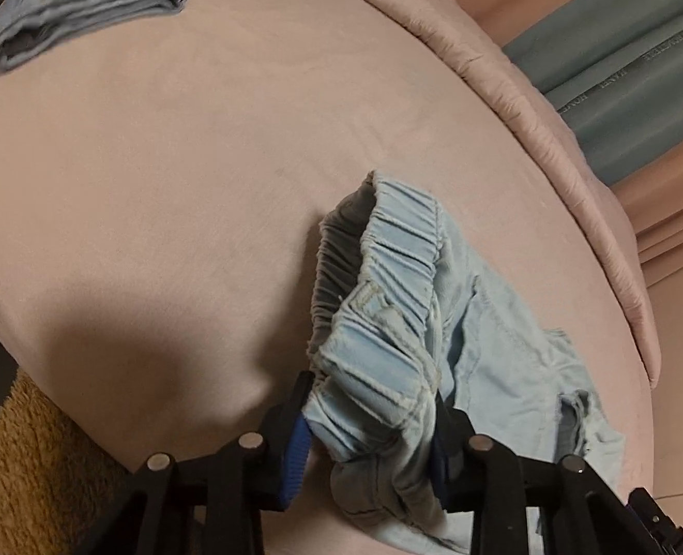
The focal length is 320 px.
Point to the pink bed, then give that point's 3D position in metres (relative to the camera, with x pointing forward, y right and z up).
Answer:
[174,182], at (0.138, -0.083, 0.048)

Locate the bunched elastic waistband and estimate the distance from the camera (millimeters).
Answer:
[385,284], 102 millimeters

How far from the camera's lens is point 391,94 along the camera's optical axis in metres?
0.308

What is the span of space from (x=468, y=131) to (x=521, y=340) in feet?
1.062

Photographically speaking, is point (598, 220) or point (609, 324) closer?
point (609, 324)

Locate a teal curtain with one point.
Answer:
(654,66)

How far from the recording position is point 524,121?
1.767 ft

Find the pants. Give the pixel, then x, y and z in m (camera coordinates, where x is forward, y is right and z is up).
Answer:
[473, 326], at (0.171, 0.076, -0.027)

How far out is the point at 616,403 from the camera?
0.363 meters

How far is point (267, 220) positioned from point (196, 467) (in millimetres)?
120

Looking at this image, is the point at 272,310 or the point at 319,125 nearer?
the point at 272,310

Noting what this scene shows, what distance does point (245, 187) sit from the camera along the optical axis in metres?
0.159

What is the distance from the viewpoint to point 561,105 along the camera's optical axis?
95.8 cm

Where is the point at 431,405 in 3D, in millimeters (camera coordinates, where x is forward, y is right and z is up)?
(83, 25, -36)

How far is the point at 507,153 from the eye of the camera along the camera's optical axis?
0.470m

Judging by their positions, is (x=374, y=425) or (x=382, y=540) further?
(x=382, y=540)

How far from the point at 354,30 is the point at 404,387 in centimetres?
49.1

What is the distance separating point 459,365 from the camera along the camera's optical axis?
0.513 ft

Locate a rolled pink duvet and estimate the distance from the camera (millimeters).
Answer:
(550, 118), 826 millimeters

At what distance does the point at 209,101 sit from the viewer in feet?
0.559

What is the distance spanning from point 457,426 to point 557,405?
0.211 meters

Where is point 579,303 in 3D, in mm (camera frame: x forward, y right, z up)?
(387, 361, -33)
